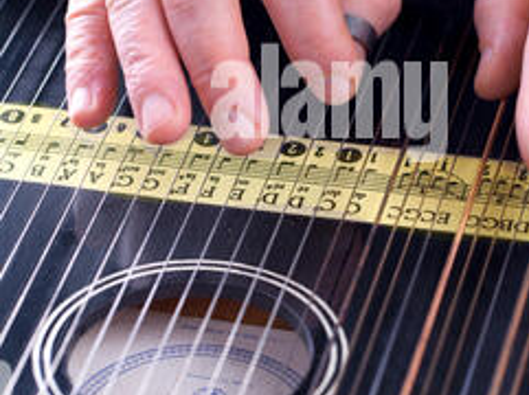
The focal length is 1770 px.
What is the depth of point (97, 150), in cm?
71.1
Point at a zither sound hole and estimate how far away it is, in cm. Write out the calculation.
Position in the image: (189, 365)
Edges: (69, 371), (312, 356)
Span in pixels = sqrt((312 - 69)^2 + (371 - 356)^2) = 243 px
Real span ≈ 8.5 cm
Distance = focal length * real span / span in pixels = 1770 * 8.5 / 243 = 61.9 cm
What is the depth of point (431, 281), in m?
0.63
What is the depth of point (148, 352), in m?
0.62
